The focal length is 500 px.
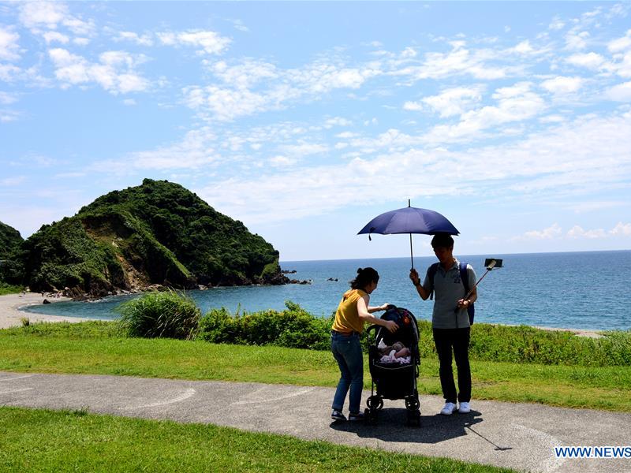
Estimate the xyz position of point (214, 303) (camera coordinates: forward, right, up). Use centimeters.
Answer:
(6998, -1396, -940)

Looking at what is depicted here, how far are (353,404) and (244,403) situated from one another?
2.05m

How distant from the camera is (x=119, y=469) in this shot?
16.3 feet

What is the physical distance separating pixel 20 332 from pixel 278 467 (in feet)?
65.0

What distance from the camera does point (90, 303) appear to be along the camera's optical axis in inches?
2706

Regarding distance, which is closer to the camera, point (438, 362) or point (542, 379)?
point (542, 379)

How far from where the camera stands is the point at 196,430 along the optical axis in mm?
6152

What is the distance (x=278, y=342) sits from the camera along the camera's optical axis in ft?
49.9

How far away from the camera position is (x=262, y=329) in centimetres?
1584

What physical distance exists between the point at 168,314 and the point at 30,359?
224 inches

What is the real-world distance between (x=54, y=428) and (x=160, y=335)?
37.4 ft

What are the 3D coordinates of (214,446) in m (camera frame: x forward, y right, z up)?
(5.58, -1.11, -2.33)

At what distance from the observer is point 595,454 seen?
5068mm

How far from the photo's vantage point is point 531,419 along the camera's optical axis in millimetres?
6172

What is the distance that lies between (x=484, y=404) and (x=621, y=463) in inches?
87.7

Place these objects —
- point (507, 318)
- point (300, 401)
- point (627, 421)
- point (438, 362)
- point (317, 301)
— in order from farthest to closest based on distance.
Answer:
point (317, 301)
point (507, 318)
point (438, 362)
point (300, 401)
point (627, 421)

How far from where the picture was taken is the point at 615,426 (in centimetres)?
578

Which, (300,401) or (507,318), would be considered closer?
(300,401)

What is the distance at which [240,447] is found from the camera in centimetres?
553

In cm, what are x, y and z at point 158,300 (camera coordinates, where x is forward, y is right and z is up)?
(1853, -575, -237)

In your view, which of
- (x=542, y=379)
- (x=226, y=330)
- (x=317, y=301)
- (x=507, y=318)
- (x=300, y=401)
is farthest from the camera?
(x=317, y=301)

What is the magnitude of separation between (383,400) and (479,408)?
55.0 inches
